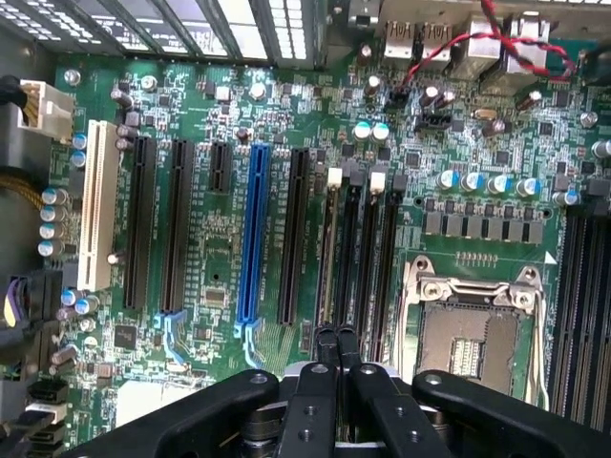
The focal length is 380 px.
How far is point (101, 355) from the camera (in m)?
0.20
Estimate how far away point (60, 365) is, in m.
0.20
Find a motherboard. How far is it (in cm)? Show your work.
Pixel: (249, 207)
Edges: (41, 250), (561, 250)
Size in pixels = 561 - 41 = 520 px
Real size: about 27.2 cm
Distance from the camera = focal length * real size / size in pixels = 380 * 27.2 / 520 = 19.9 cm
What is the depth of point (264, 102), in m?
0.20
